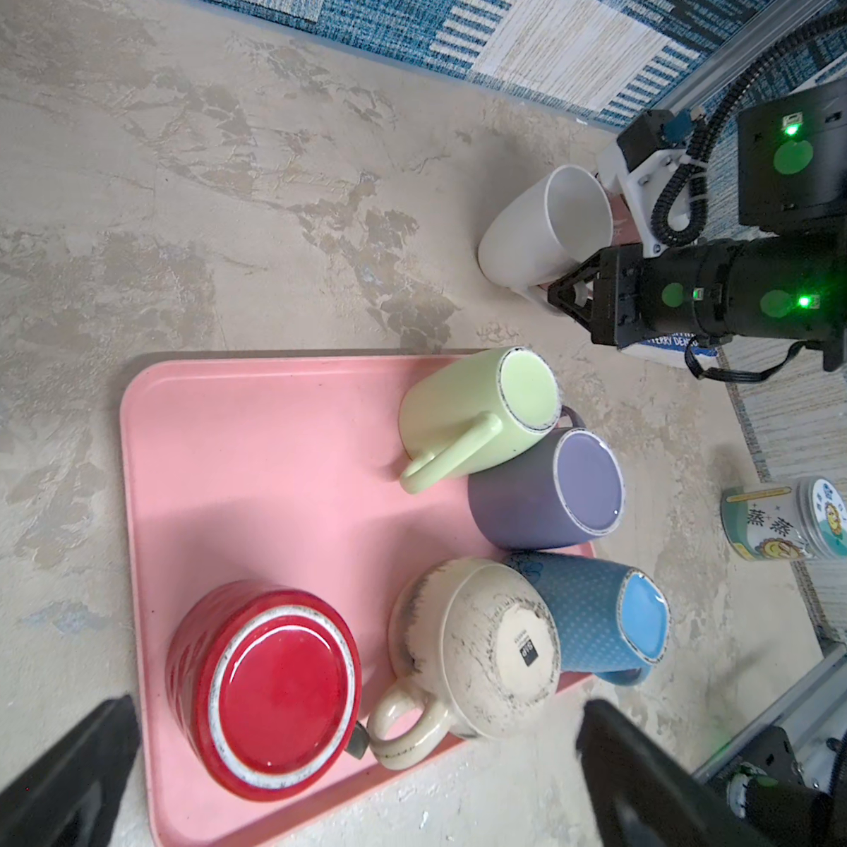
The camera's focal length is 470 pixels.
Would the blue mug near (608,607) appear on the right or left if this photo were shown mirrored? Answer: left
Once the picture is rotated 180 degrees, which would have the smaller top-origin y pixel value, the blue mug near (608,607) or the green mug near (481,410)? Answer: the blue mug
